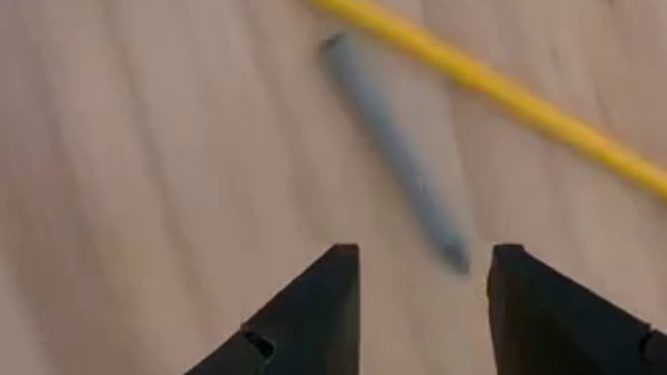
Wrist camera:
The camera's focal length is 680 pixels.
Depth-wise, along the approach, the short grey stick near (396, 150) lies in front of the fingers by 0.107 m.
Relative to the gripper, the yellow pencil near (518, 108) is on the right.
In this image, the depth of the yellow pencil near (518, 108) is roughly 0.222 m.
